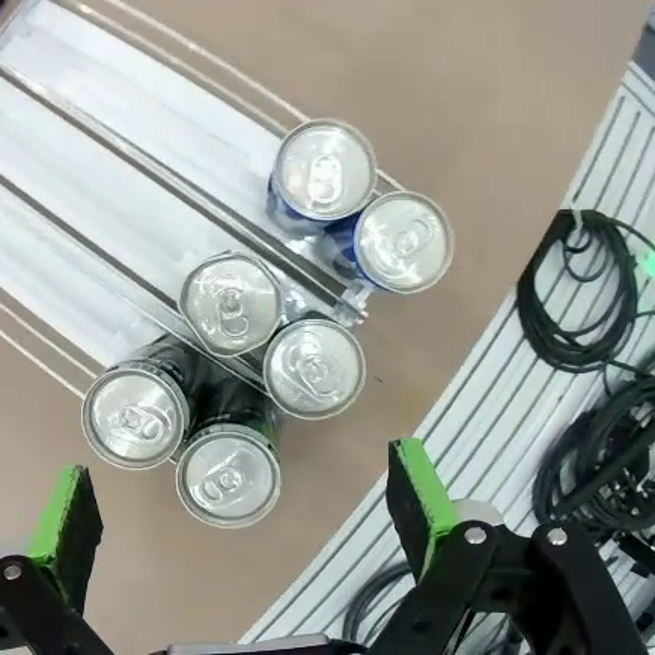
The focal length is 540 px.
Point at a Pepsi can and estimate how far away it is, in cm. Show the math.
Position in the image: (324, 169)
Endpoints: (270, 178), (375, 178)
Size in pixels = 375 − 270 = 105 px
True size ≈ 5.3 cm
Depth = focal length × true size ÷ size in pixels = 540 × 5.3 ÷ 105 = 27.3 cm
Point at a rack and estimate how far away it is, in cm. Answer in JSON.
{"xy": [97, 158], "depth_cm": 39.7}
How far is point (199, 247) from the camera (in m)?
0.40
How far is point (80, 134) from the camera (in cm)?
39.7
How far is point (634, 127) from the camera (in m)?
0.54
